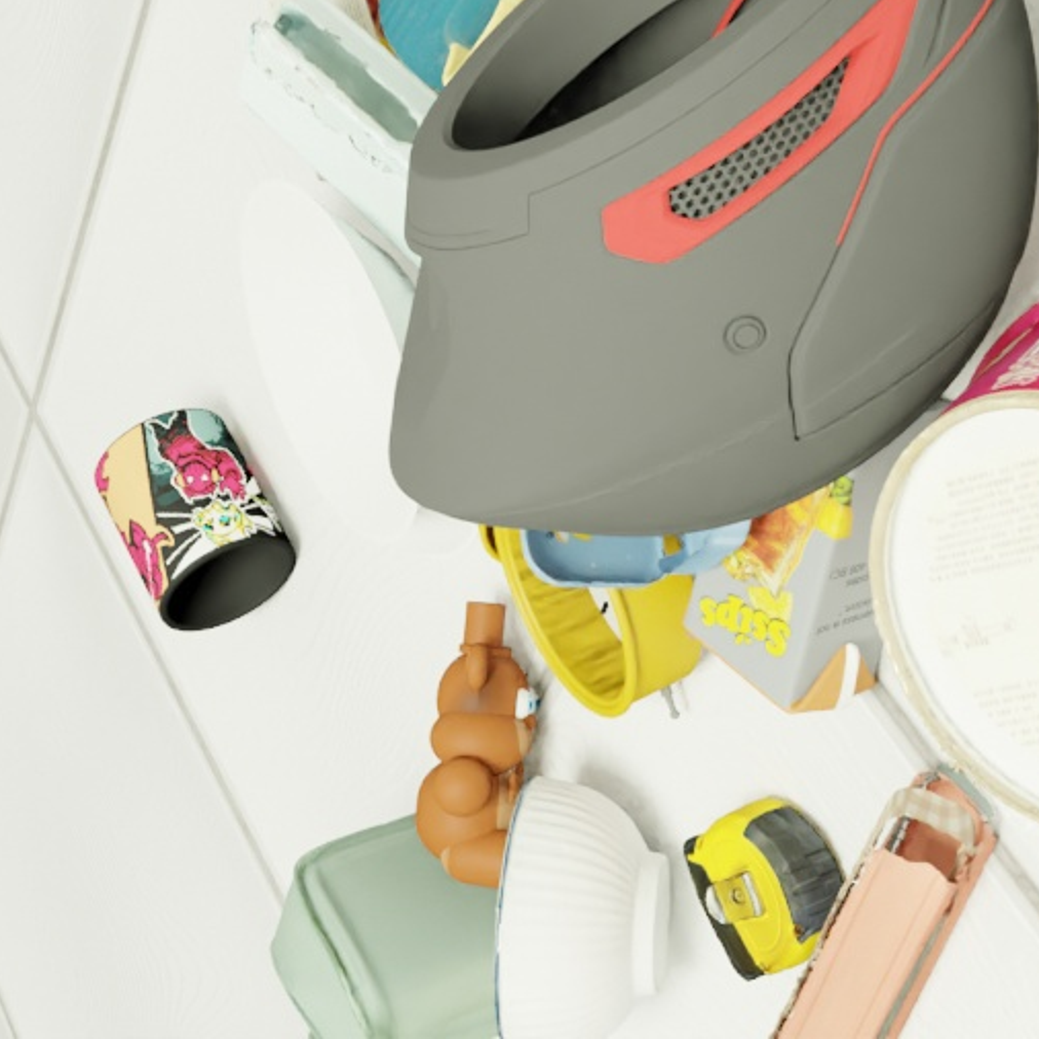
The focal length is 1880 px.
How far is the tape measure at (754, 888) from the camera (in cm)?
76.1
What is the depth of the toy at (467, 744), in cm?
88.8
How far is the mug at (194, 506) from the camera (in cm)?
108.7
